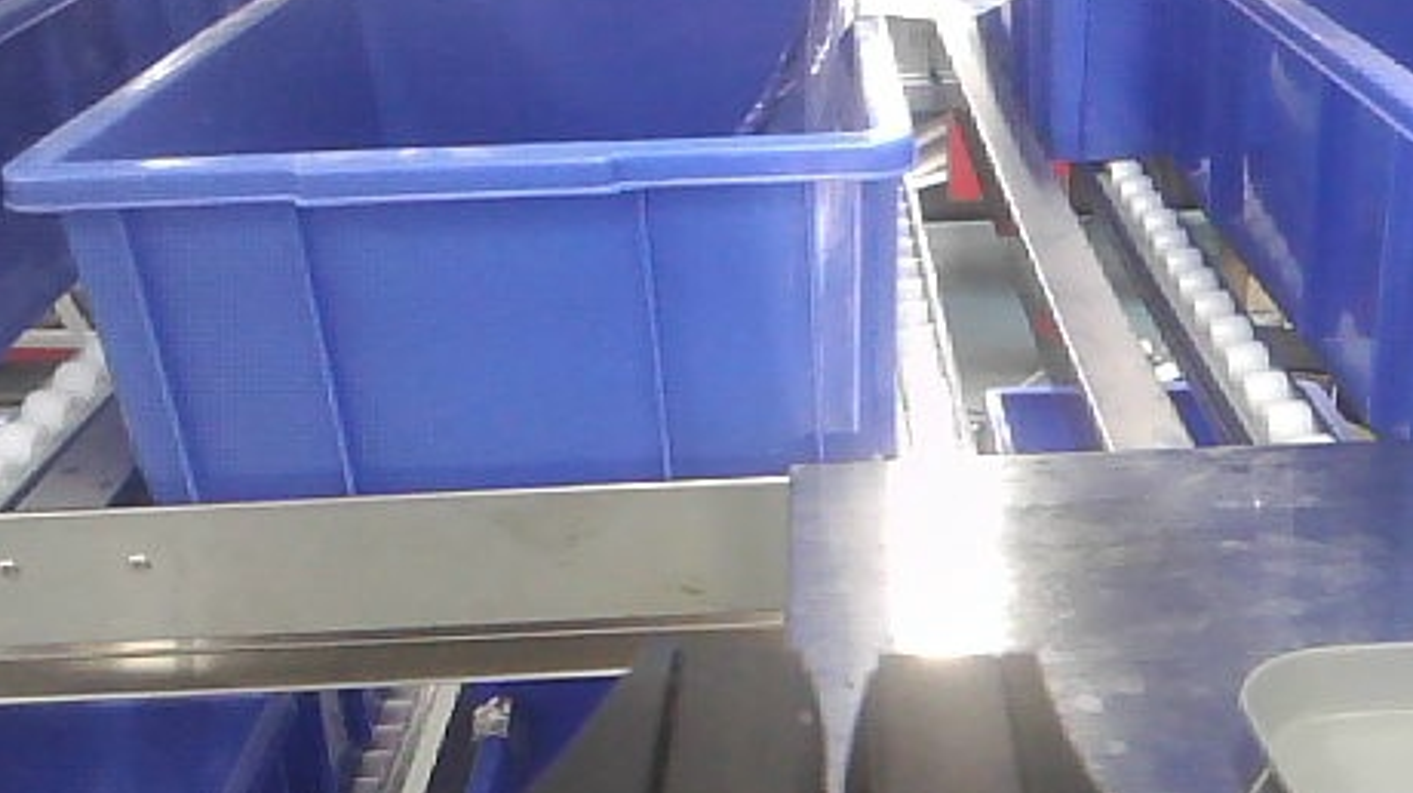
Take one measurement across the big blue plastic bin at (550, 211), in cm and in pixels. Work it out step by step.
Physical size: about 32.0 cm
Opposite edges: (71, 235), (894, 195)
Apparent size = sqrt((894 - 71)^2 + (235 - 195)^2) = 824 px
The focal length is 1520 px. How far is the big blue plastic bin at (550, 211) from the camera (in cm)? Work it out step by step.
Distance = focal length * physical size / apparent size = 1520 * 32.0 / 824 = 59.0 cm
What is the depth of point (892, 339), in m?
0.649
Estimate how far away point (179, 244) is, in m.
0.597
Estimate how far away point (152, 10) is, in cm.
100.3
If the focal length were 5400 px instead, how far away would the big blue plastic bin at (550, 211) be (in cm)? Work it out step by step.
Distance = focal length * physical size / apparent size = 5400 * 32.0 / 824 = 209.7 cm
